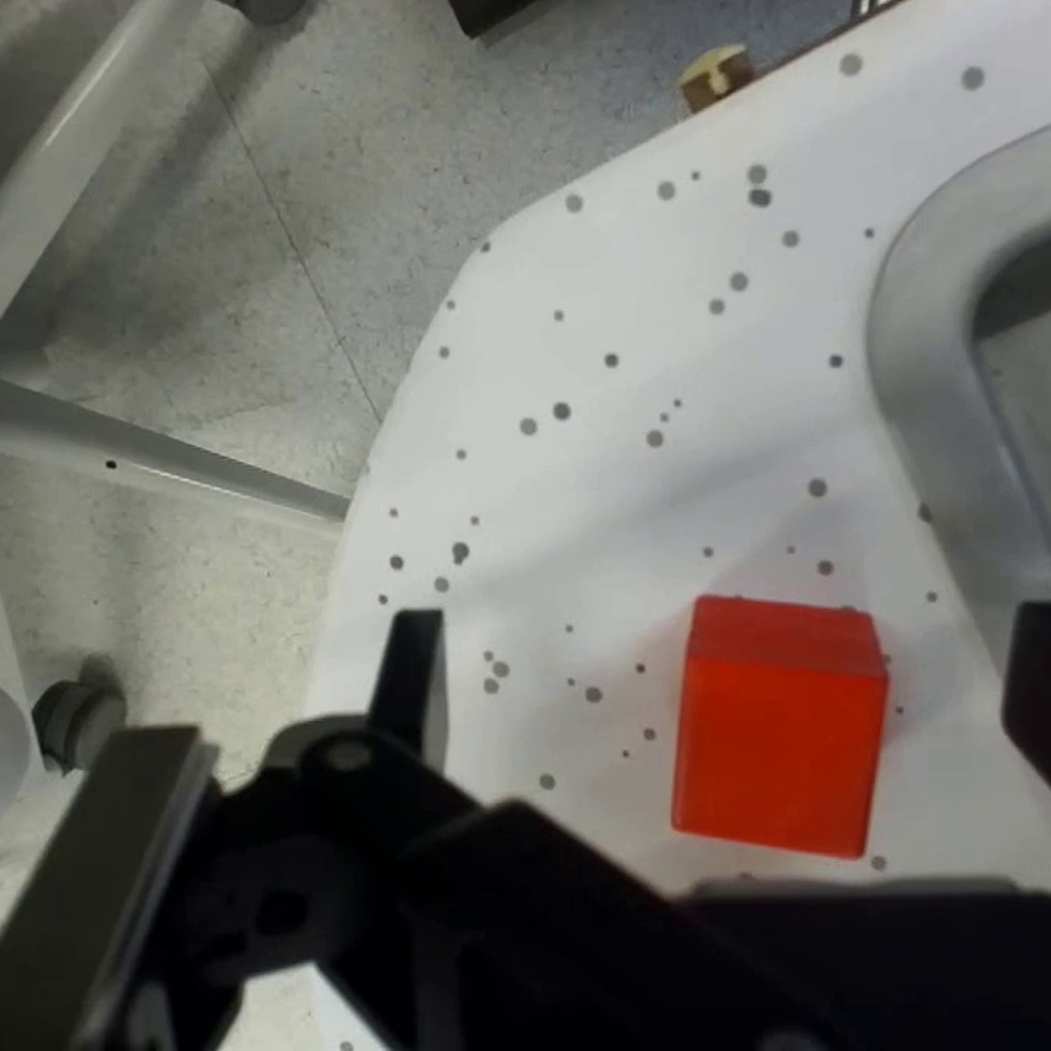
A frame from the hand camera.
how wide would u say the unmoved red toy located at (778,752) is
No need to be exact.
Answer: 28 mm
